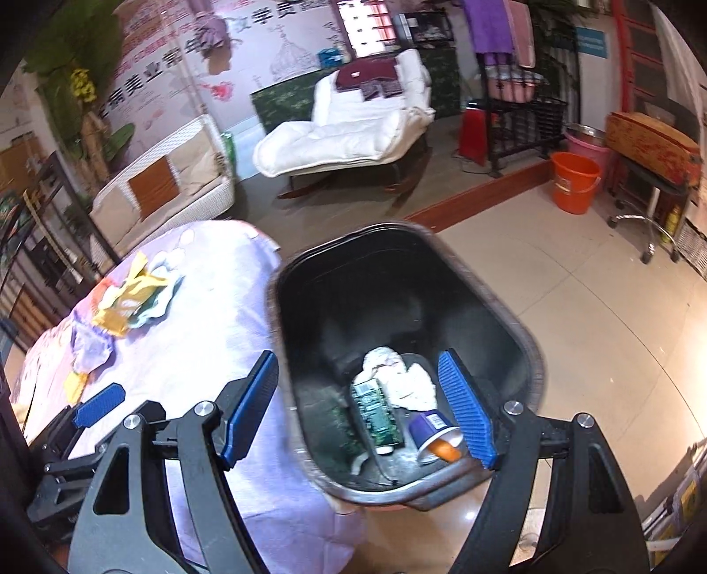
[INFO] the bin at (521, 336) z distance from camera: 8 in
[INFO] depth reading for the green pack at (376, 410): 16 in
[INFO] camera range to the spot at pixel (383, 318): 17 in
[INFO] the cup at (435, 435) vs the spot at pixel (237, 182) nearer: The cup at (435, 435)
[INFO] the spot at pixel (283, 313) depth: 12 in
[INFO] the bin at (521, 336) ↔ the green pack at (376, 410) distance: 11 in
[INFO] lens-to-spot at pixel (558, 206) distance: 45 in
